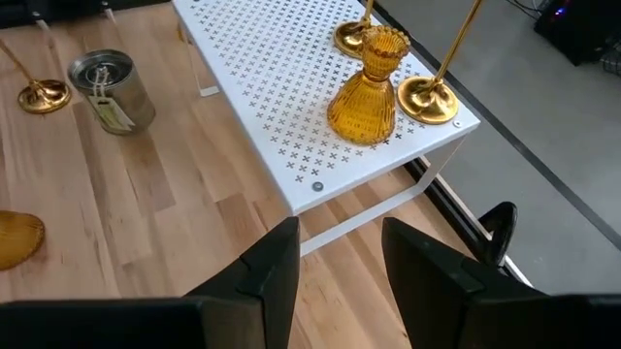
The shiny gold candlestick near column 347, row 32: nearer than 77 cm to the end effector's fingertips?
Yes
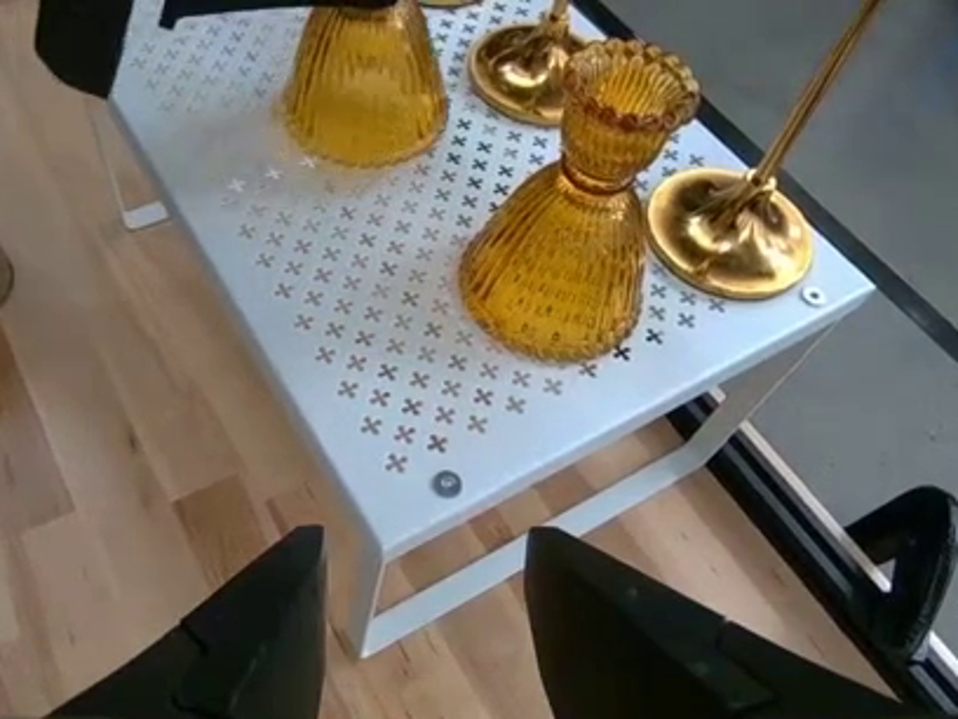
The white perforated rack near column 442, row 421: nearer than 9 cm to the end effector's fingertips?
No
